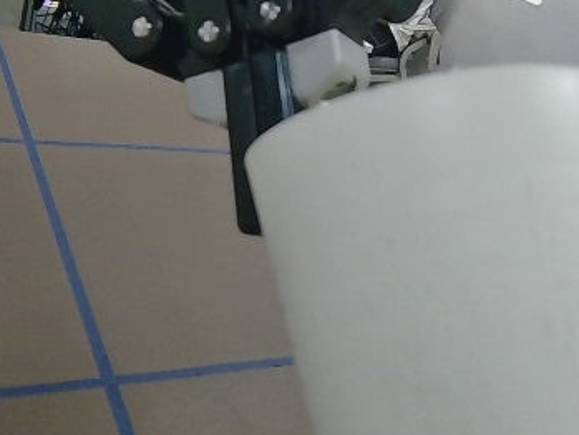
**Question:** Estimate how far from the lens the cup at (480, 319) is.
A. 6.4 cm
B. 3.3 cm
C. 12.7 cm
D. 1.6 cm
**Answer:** C

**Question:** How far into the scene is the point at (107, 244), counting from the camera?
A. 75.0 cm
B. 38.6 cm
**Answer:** A

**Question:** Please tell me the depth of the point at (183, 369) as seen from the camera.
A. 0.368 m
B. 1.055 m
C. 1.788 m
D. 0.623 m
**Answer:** D

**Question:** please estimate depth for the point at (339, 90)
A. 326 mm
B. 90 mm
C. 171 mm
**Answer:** C

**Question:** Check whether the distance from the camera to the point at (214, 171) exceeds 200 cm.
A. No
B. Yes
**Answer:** A

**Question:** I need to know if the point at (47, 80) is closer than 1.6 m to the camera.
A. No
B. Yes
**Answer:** B

